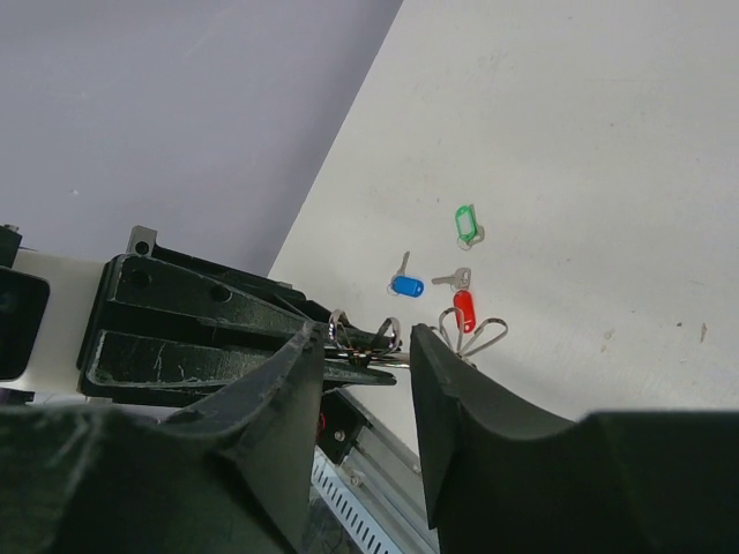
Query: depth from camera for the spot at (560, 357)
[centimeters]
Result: Roughly 41.2cm.
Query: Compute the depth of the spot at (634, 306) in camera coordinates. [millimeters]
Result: Roughly 382mm.
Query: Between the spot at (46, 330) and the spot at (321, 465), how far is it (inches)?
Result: Roughly 18.0in.
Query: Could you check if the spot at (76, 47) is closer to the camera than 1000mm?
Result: Yes.
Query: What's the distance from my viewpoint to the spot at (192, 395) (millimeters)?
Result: Roughly 188mm.
